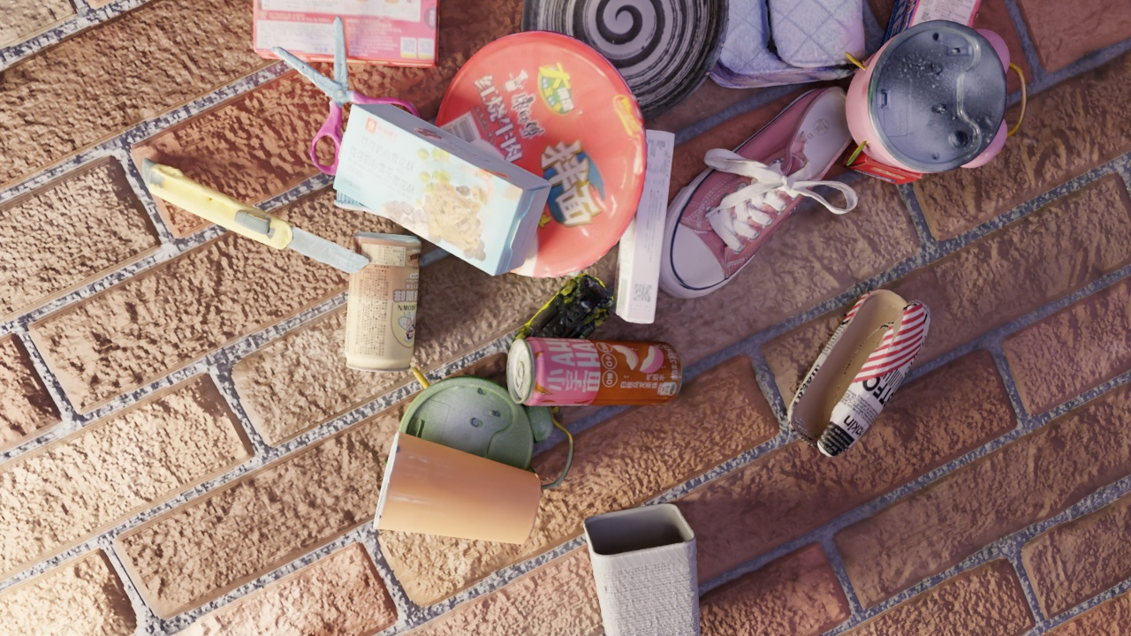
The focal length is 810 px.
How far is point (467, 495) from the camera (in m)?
0.619
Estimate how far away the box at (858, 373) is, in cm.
75.4
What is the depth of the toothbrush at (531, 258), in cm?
71.4
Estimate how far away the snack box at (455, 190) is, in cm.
65.2
